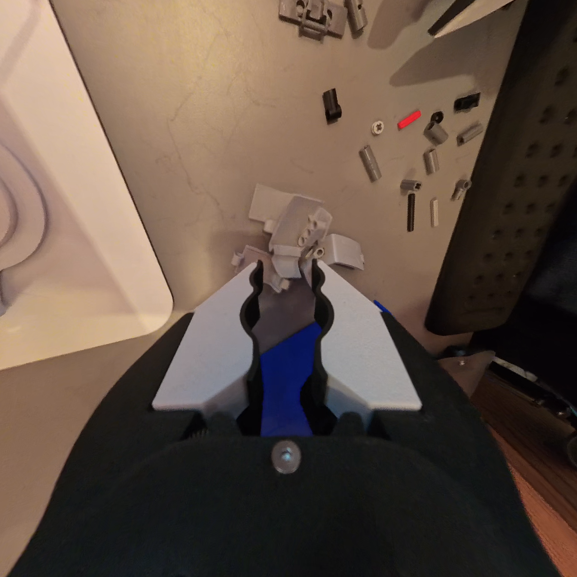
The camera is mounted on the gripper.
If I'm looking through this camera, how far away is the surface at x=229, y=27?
The camera is separated from the surface at x=229, y=27 by 12.8 centimetres.
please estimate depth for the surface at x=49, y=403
The depth of the surface at x=49, y=403 is 19.9 centimetres.
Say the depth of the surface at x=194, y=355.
The distance between the lens and the surface at x=194, y=355 is 7.6 centimetres.
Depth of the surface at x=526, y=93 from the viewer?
From the lens, the surface at x=526, y=93 is about 16.9 centimetres away.
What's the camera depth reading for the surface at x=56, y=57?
Seen from the camera, the surface at x=56, y=57 lies at a depth of 11.6 centimetres.
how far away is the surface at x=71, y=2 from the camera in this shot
The range from the camera to the surface at x=71, y=2 is 11.2 centimetres.
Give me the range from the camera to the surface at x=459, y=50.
The estimated depth of the surface at x=459, y=50 from the camera is 16.0 centimetres.
